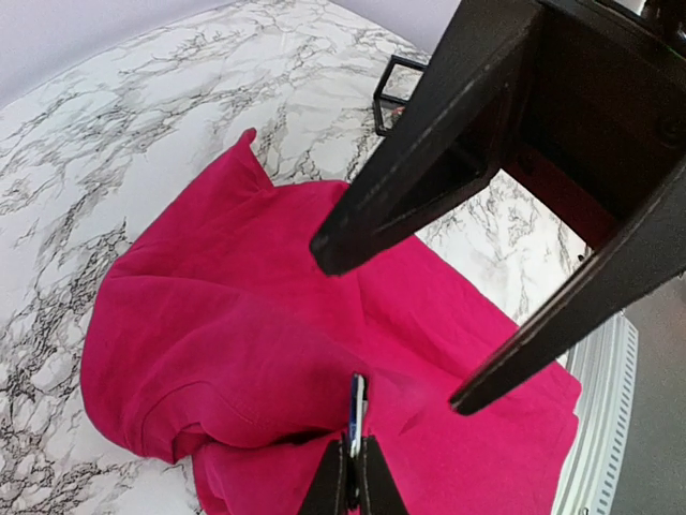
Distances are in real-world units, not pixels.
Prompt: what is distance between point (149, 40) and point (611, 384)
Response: 30 in

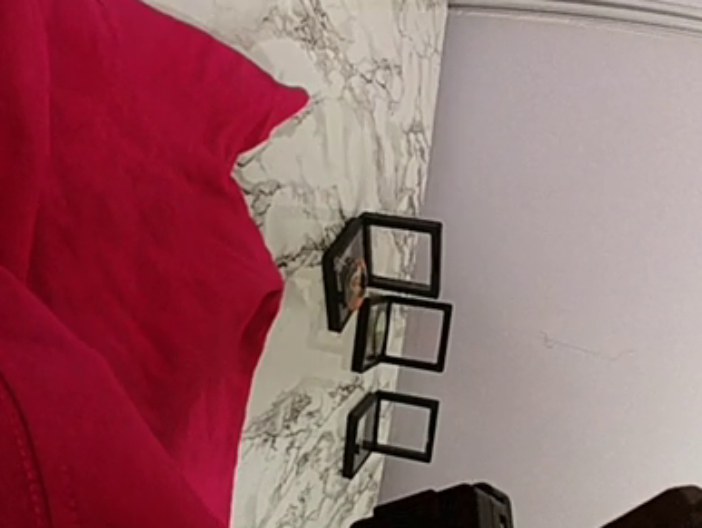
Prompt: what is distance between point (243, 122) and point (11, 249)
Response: 6 in

